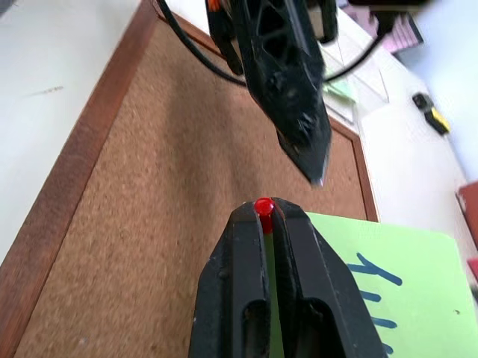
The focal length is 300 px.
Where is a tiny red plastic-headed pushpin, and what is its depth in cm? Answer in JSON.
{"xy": [264, 204], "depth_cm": 9.5}
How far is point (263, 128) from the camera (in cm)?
26.6
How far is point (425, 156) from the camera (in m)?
0.526
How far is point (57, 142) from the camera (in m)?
0.163
